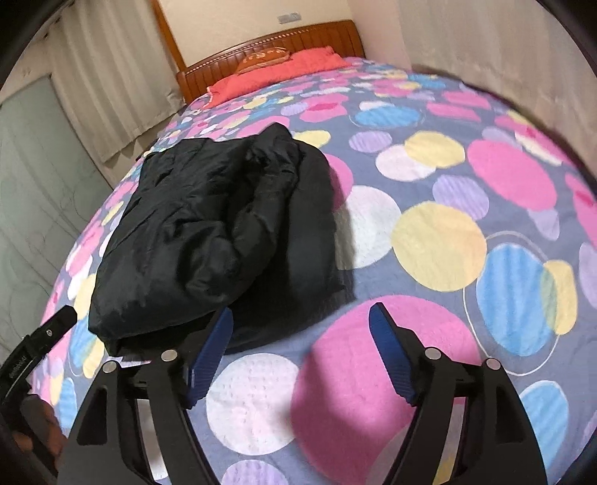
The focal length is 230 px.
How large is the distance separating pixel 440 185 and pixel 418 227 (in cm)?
8.0

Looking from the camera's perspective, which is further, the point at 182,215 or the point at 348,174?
the point at 348,174

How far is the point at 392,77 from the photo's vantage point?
66.9cm

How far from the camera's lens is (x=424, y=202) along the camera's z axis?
0.23 meters

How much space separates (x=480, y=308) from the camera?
0.481 ft

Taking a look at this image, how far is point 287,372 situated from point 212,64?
6.590 feet

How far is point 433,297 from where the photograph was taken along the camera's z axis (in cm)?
16.9

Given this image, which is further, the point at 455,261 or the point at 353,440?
the point at 455,261

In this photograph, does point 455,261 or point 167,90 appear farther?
point 167,90

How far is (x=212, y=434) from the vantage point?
126 mm

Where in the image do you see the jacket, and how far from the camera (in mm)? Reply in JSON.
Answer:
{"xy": [209, 231], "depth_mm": 144}

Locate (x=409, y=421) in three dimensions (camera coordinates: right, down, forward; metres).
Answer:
(0.074, 0.118, 0.111)

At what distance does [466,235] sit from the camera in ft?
0.62

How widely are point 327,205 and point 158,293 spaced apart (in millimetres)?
157

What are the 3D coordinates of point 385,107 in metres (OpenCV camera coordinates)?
(0.195, -0.334, 0.433)

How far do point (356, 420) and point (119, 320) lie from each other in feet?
0.63

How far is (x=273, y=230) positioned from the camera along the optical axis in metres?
0.17

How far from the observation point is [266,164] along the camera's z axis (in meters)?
0.25
